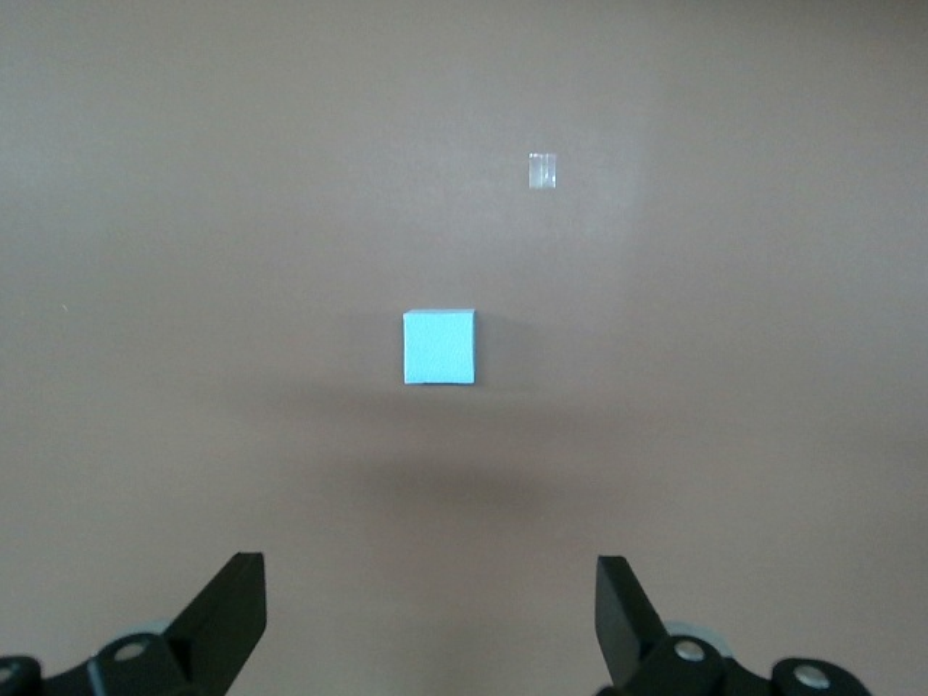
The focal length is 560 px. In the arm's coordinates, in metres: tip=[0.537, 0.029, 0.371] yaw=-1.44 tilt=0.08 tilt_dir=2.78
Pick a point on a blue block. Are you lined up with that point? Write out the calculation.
Blue block: pixel (440, 355)
Where the gripper would land: (471, 367)
Offset right in the image ≈ -0.026 m
Offset up in the image ≈ 0.010 m
Image right, in the arm's axes = (cos(yaw), sin(yaw)) = (cos(-1.44), sin(-1.44)) = (0.130, -0.991)
Image up, in the arm's axes = (-sin(yaw), cos(yaw)) = (0.991, 0.130)
Move = offset right · image right + offset up · image up = -0.026 · (0.130, -0.991) + 0.010 · (0.991, 0.130) = (0.007, 0.027) m
Goal = tip + move = (0.537, 0.029) + (0.007, 0.027) = (0.544, 0.056) m
Length of the move = √(0.007² + 0.027²) = 0.028 m
Lined up (within 0.02 m)? 0.028 ≥ 0.02, so no
